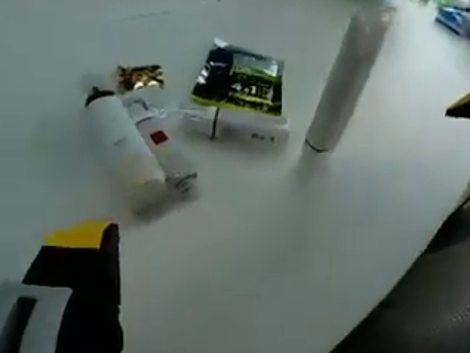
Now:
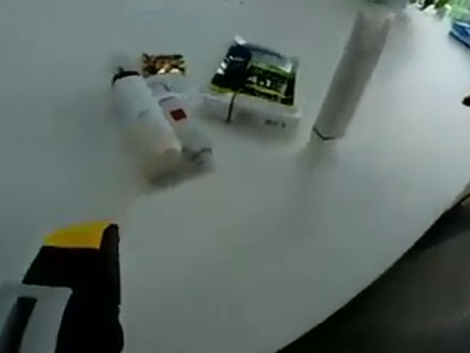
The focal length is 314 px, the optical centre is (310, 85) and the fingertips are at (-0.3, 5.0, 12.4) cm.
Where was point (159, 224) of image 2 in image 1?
[147, 261]
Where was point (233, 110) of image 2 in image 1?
[217, 126]
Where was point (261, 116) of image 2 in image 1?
[248, 130]
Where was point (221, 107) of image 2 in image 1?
[204, 123]
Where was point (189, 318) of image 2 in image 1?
out of view
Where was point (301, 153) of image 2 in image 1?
[293, 169]
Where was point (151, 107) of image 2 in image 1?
[129, 133]
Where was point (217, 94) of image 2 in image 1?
[199, 107]
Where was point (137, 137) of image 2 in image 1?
[115, 167]
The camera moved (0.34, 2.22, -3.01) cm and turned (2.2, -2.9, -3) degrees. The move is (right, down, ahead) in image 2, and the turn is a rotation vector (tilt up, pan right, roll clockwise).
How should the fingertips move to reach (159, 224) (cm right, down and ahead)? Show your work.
In image 1: (147, 261)
Lens distortion: too large to triangulate
Depth ~ 22.8 cm
Right of the camera ~ -12.9 cm
Down from the camera ~ 11.9 cm
Offset = (right, down, depth) - fingertips = (-12.9, 11.9, 22.8) - (-0.3, 5.0, 12.4) = (-12.6, 6.9, 10.4) cm
Between the fingers? no
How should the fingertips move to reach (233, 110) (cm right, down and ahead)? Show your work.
In image 1: (217, 126)
Lens distortion: small
Corrected for the turn = (217, 126) rotated by (-2.2, 2.9, 3) degrees = (231, 133)
Shift in y = 133 - 110 = 23 px
Pixels from centre = 133 - 85 = 48 px
Depth = (focal length * move down - pixels from centre * move ahead) / shift = (314 * 2.22 - 48 * (-3.01)) / 23 = (697.08 - (-144.48)) / 23 = 841.56 / 23 = 36.6 cm
Right of the camera = (x - centre x) * depth / focal length = (233 - 310) * 36.6 / 314 = -9.0 cm
Down from the camera = (y - centre y) * depth / focal length = (110 - 85) * 36.6 / 314 = 2.9 cm
Offset = (right, down, depth) - fingertips = (-9.0, 2.9, 36.6) - (-0.3, 5.0, 12.4) = (-8.7, -2.1, 24.2) cm
Between the fingers? no
